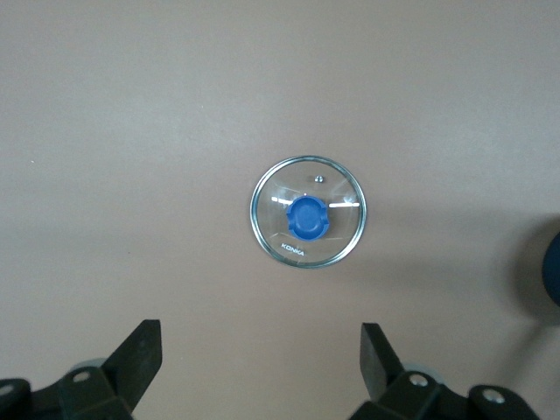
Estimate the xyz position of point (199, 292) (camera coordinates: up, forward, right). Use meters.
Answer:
(-0.127, 0.545, -0.135)

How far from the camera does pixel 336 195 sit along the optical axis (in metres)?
0.512

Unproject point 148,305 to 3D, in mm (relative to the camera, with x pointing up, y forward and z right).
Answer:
(-151, 553, -220)

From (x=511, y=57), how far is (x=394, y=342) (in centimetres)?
45.4

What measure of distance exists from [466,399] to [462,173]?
18.17 inches

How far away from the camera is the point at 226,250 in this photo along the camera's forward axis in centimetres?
53.4

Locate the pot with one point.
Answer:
[551, 272]

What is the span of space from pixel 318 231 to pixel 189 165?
22.3 centimetres

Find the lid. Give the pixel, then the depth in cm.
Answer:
[307,212], 45.5 cm

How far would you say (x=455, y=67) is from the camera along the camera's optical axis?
0.479 metres

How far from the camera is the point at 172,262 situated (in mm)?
541

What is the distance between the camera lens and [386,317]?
1.748ft

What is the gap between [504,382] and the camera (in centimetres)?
53.5

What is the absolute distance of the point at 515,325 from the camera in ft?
1.713

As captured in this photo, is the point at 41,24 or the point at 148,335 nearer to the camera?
the point at 148,335

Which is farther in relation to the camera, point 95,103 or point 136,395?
point 95,103

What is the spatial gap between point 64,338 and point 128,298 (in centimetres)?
13.7

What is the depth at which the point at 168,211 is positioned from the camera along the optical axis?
0.530 meters

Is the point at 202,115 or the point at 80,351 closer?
the point at 202,115
